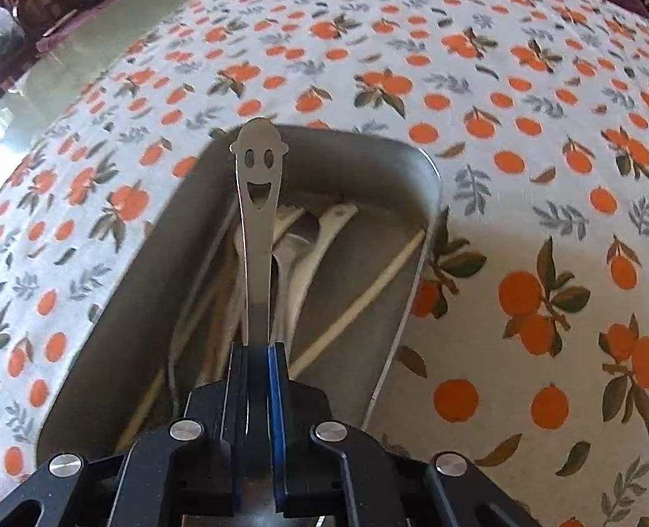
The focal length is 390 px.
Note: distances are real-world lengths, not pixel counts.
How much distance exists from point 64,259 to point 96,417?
150 millimetres

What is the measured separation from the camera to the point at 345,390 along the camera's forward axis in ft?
0.56

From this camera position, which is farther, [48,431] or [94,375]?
[94,375]

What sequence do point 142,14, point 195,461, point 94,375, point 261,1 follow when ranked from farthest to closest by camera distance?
1. point 142,14
2. point 261,1
3. point 94,375
4. point 195,461

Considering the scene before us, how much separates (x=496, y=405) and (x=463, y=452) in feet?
0.09

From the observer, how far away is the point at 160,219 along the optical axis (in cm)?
17.1

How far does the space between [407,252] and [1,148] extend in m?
0.54

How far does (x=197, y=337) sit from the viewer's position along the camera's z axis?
0.637 feet

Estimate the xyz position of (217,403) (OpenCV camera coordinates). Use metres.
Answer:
(-0.026, 0.035, 0.090)

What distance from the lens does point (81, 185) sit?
11.24 inches

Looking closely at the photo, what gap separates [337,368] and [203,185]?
0.12m

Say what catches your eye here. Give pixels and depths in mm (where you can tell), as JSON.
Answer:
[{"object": "metal tray", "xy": [404, 299]}, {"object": "steel spoon", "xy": [257, 220], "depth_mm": 128}]

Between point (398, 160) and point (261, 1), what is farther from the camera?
point (261, 1)

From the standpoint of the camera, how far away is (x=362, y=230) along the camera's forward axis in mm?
212

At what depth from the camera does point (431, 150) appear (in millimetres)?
238

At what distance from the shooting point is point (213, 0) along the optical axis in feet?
1.53

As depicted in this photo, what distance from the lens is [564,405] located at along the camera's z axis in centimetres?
15.0

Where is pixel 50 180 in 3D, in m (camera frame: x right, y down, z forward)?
(-0.263, -0.082, 0.301)
